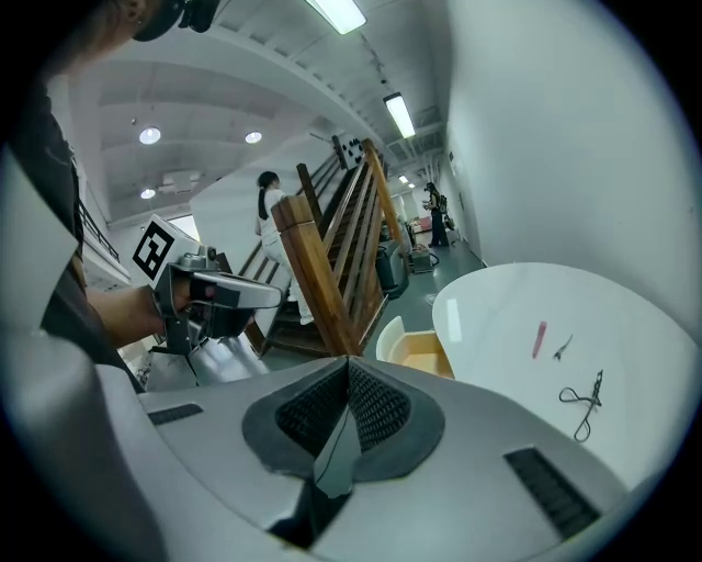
Input: the camera and the spot at (372, 163) less than 500 cm apart?
Output: Yep.
Input: Camera distance of the spot at (276, 157)?
Output: About 245 cm from the camera.
Input: How far off is the spot at (372, 163) from the spot at (294, 261)?
Output: Estimated: 223 cm.
Input: Could you estimate how far the spot at (273, 329) is from the camera?
Output: The depth is 198 cm.
